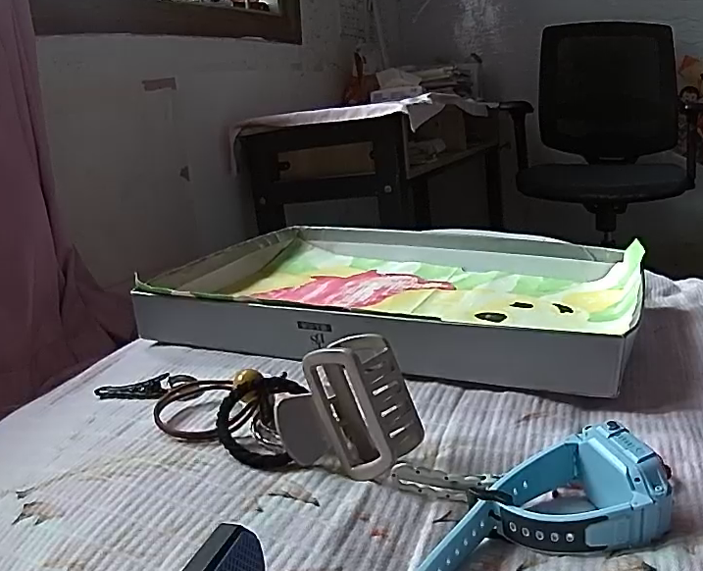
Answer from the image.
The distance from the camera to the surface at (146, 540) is 8.2 inches.
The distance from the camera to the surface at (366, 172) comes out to 48.0 inches.
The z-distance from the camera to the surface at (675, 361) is 14.2 inches.
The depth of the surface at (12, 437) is 12.9 inches.
